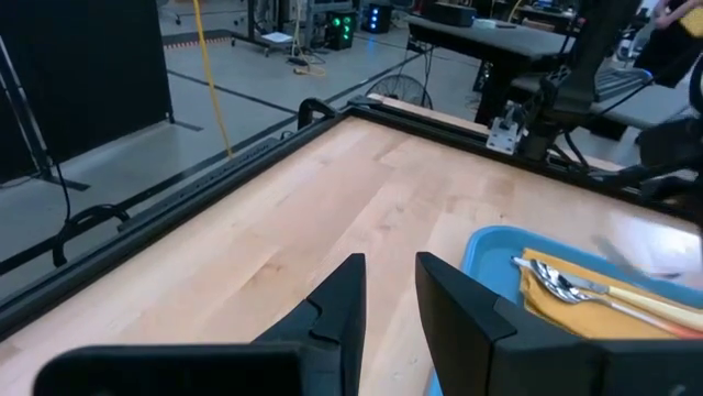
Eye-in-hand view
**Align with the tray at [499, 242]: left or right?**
Right

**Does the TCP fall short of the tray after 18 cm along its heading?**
Yes

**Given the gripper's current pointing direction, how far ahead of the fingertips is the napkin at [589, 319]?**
~20.3 cm

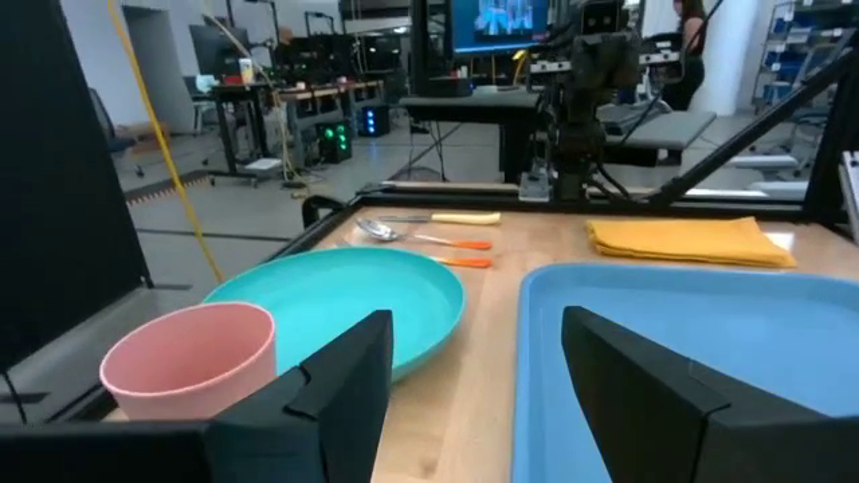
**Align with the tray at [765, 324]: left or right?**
Right

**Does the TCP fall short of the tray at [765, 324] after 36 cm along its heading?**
No

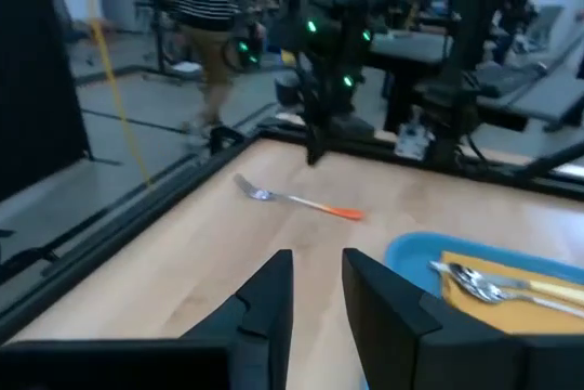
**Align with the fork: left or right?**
Left

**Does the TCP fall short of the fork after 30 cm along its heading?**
Yes

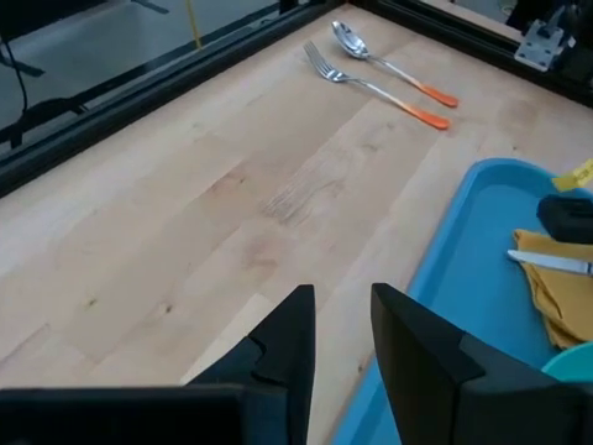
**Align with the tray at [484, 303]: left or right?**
Right

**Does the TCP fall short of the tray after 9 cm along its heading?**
Yes

